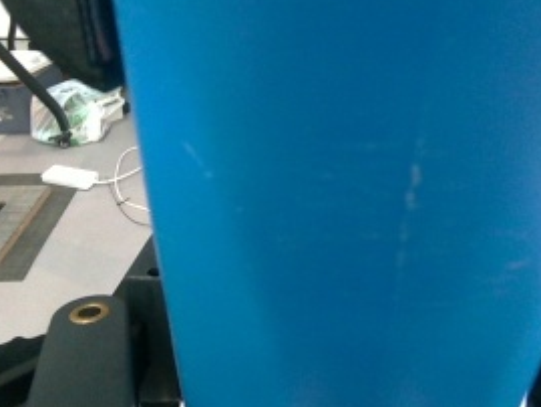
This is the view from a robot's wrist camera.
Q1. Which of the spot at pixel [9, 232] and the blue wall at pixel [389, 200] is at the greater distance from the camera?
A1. the spot at pixel [9, 232]

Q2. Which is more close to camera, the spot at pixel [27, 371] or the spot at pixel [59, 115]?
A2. the spot at pixel [27, 371]

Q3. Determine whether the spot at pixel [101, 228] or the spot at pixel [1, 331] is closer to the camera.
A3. the spot at pixel [1, 331]

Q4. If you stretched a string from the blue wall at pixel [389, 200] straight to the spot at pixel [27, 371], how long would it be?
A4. ~0.2 feet

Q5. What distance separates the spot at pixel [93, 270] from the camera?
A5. ~4.3 feet

